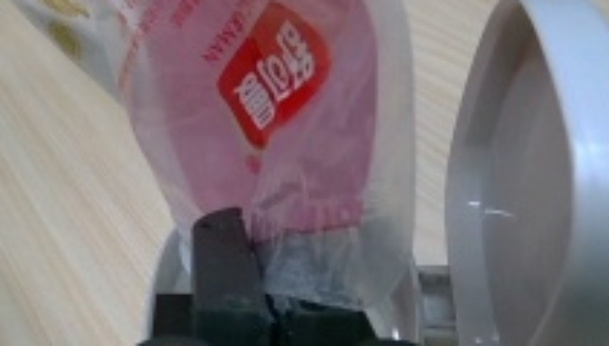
Given 24 cm, is the point at column 483, row 61 nearer the camera than that?
A) Yes
B) No
Answer: A)
Which is more close to camera, the point at column 275, row 214 or the point at column 535, row 309?
A) the point at column 275, row 214
B) the point at column 535, row 309
Answer: A)
What distance separates the point at column 336, row 330 from the point at column 24, row 96?
A) 91.3 cm
B) 59.1 cm
C) 38.2 cm
D) 141.2 cm
Answer: C)
Given 80 cm, is the point at column 24, row 96 nearer the camera than that?
A) Yes
B) No
Answer: A)
Given the point at column 336, row 330 and the point at column 93, row 243, return the one closer to the camera.
A) the point at column 336, row 330
B) the point at column 93, row 243
Answer: A)
Compute the depth of the point at column 241, row 136 in camera coordinates.
A) 12.0 cm
B) 5.7 cm
Answer: A)
What is the true 3D distance from the point at column 93, row 243 to the point at column 241, row 136?
A) 37.9 cm
B) 13.4 cm
C) 22.5 cm
D) 63.9 cm
Answer: C)
dist the point at column 483, row 61 to the point at column 535, row 309?
A) 5.9 cm
B) 3.5 cm
Answer: A)
